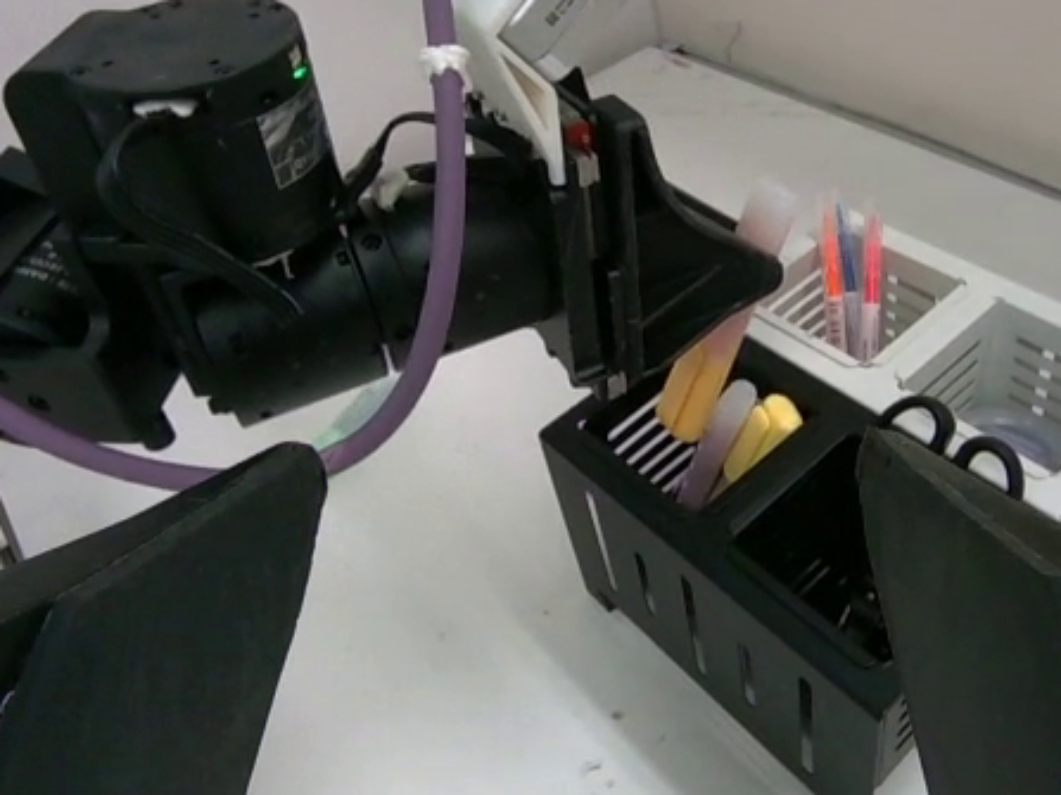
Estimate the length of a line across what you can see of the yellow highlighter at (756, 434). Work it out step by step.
Real size ~ 3.9 cm
Edge pixels: (725, 461), (792, 404)
Apparent size = sqrt((792 - 725)**2 + (461 - 404)**2) = 88 px
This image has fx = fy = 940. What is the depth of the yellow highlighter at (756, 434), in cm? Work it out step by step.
Distance = focal length * real size / apparent size = 940 * 3.9 / 88 = 41.7 cm
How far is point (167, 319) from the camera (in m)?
0.260
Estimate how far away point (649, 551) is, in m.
0.386
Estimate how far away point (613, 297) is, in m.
0.307
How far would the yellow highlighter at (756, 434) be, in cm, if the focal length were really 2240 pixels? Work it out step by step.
Distance = focal length * real size / apparent size = 2240 * 3.9 / 88 = 99.3 cm
